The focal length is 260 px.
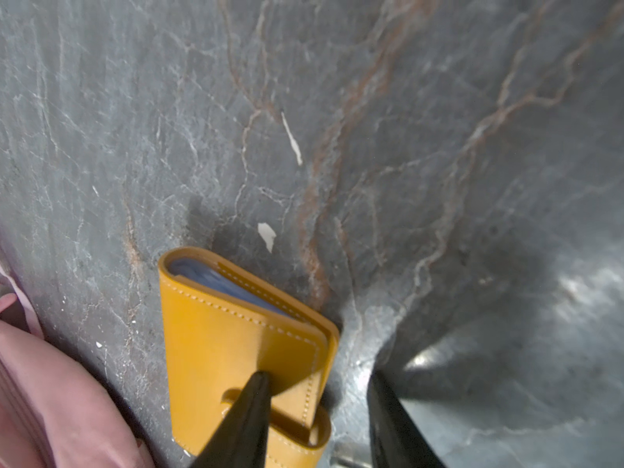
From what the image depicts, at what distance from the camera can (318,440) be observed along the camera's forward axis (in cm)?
10.4

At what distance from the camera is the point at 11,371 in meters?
0.226

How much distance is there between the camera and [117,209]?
14.1 centimetres

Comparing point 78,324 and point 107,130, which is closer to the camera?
point 107,130

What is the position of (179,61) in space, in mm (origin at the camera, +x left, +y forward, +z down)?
(47, 94, -57)

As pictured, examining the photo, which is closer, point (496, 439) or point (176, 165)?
point (496, 439)

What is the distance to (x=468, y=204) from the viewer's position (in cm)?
6.5

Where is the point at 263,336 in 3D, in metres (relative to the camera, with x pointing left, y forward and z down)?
(0.016, 0.087, 0.032)

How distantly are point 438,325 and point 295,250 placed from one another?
0.051 metres

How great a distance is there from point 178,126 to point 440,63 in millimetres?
92

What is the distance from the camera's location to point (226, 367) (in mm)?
99

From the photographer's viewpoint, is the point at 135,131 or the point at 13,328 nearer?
the point at 135,131

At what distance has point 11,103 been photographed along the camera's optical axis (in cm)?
16.1

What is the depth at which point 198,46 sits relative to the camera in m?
0.089

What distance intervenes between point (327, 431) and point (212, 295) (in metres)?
0.071

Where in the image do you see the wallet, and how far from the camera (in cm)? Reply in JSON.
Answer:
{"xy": [234, 344], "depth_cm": 9.3}

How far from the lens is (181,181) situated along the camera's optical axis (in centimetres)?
11.2

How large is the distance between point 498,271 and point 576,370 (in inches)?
1.18
